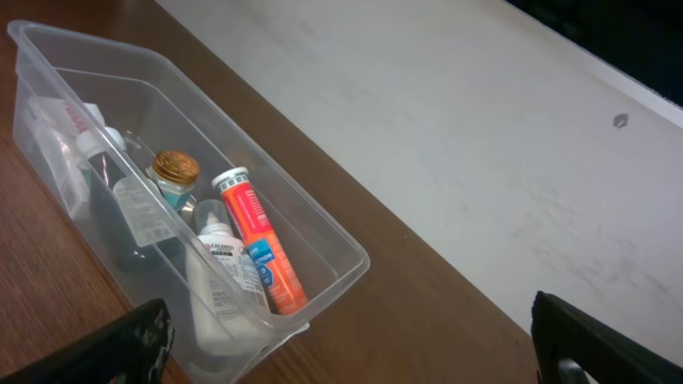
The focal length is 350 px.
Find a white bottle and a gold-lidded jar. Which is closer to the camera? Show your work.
White bottle: at (245, 340), depth ~ 22.3 cm
Gold-lidded jar: at (174, 170), depth ~ 31.4 cm
Compare the depths: 22.3 < 31.4
Answer: white bottle
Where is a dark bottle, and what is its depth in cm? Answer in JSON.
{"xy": [131, 227], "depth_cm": 25.0}
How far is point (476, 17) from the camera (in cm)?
55.3
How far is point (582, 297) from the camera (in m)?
0.545
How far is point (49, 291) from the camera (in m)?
0.227
